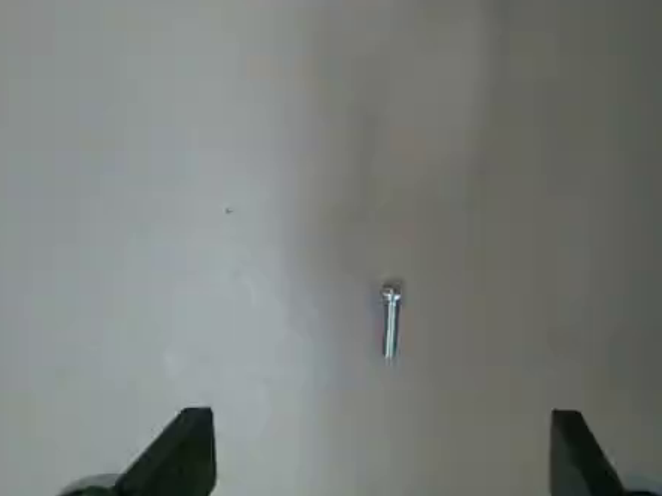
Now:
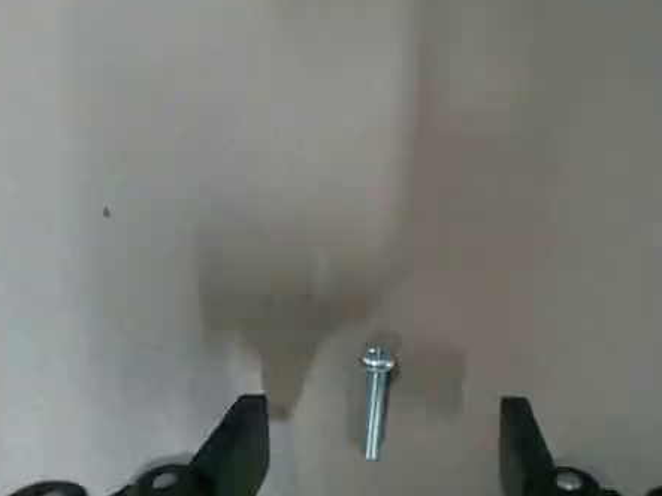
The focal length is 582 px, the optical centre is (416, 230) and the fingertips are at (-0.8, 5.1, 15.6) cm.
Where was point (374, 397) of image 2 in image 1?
[390, 320]
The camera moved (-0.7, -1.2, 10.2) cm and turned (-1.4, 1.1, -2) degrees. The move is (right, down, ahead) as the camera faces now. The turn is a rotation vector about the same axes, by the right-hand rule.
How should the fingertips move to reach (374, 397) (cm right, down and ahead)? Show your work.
Match in image 1: (390, 320)
Lens distortion: small
Without the rotation = (390, 320) rotated by (1.4, -1.1, 2) degrees = (376, 304)
Disparity in y = 304 − 397 = -93 px
Pixels from centre = 304 − 230 = 74 px
Depth = (focal length × move down − pixels from centre × move ahead) / disparity = (582 × (-1.2) − 74 × 10.2) / (-93) = (-698.4 − 754.8) / (-93) = -1453.2 / (-93) = 15.6 cm
Right of the camera = (x − centre x) × depth / focal length = (374 − 416) × 15.6 / 582 = -1.1 cm
Down from the camera = (y − centre y) × depth / focal length = (397 − 230) × 15.6 / 582 = 4.5 cm
Offset = (right, down, depth) − fingertips = (-1.1, 4.5, 15.6) − (-0.8, 5.1, 15.6) = (-0.3, -0.6, 0.0) cm
If I closed now, would that point be between the fingertips? yes
